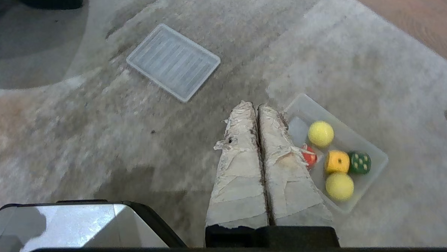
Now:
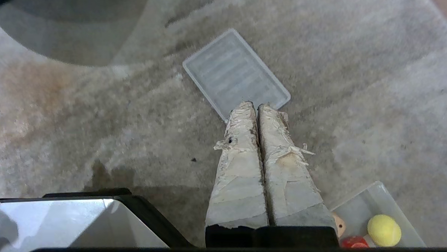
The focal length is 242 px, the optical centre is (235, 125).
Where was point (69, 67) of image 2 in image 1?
[26, 91]
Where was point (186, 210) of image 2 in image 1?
[156, 175]
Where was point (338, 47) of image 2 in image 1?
[249, 16]
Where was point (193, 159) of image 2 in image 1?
[152, 131]
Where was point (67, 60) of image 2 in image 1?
[23, 86]
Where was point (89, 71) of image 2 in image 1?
[46, 90]
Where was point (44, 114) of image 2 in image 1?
[8, 136]
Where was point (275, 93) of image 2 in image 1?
[208, 61]
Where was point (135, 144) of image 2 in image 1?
[98, 135]
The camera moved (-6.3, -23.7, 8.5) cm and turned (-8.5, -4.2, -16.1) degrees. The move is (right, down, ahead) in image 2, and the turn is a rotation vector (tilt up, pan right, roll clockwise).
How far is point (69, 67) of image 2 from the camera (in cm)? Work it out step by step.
Match in image 1: (26, 91)
Lens distortion: small
Without the rotation = (26, 91) rotated by (8.5, 4.2, 16.1) degrees = (68, 2)
Parallax in y = 2 − 67 = -65 px
Pixels from centre = 2 − 125 = -123 px
Depth = (focal length × move down − pixels from centre × move ahead) ÷ parallax = (242 × (-23.7) − (-123) × 8.5) ÷ (-65) = (-5735.4 − (-1045.5)) ÷ (-65) = -4689.9 ÷ (-65) = 72.2 cm
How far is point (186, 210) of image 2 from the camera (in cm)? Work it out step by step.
Match in image 1: (156, 175)
Lens distortion: small
Without the rotation = (156, 175) rotated by (8.5, 4.2, 16.1) degrees = (170, 118)
Parallax in y = 118 − 210 = -92 px
Pixels from centre = 118 − 125 = -7 px
Depth = (focal length × move down − pixels from centre × move ahead) ÷ parallax = (242 × (-23.7) − (-7) × 8.5) ÷ (-92) = (-5735.4 − (-59.5)) ÷ (-92) = -5675.9 ÷ (-92) = 61.7 cm
